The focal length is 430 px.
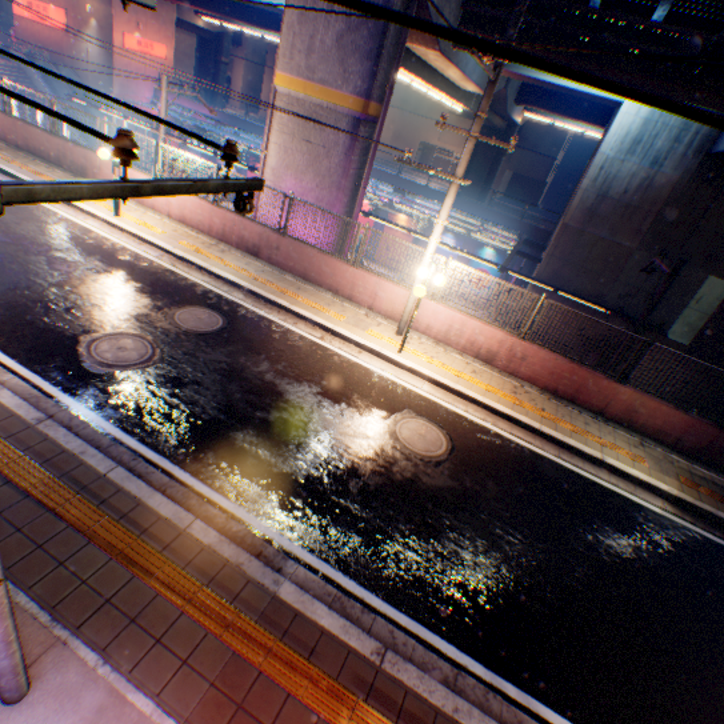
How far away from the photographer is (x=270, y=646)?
14.7 feet

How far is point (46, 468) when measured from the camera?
5430mm

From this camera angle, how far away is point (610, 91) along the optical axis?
1513 millimetres

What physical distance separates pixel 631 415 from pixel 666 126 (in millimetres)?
13302

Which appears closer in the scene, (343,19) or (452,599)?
(452,599)

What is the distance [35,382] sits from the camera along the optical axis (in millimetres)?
6879

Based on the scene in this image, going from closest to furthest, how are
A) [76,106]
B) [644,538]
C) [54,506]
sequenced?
[54,506]
[644,538]
[76,106]

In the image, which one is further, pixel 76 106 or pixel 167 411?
pixel 76 106

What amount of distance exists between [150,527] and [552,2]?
16.7 metres

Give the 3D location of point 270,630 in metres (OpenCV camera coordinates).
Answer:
(-1.00, 2.90, 4.62)

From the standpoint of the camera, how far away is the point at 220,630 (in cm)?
448

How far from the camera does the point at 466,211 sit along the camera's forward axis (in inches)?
1268

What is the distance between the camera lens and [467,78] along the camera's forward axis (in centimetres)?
1718

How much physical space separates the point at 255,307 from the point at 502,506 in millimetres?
7555

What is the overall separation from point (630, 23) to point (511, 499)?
13594 mm

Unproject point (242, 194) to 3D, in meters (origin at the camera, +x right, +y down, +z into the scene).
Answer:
(-0.96, -1.33, 3.36)

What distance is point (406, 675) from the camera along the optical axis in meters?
4.64

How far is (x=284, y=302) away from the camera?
37.7ft

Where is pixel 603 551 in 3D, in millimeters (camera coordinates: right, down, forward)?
(4097, 3222, 7358)

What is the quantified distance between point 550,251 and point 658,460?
41.8ft

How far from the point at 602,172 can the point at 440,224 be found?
41.0 ft

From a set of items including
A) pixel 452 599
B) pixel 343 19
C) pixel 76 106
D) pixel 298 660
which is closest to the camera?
pixel 298 660

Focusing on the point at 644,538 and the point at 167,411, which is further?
the point at 644,538
